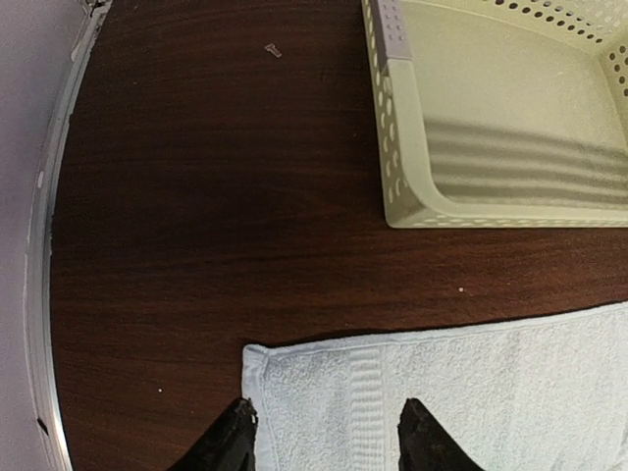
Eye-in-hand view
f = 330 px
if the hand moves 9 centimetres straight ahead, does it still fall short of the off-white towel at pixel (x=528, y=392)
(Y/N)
N
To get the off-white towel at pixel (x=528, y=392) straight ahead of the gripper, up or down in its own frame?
The gripper should go down.
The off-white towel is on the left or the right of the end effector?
I'd say right.
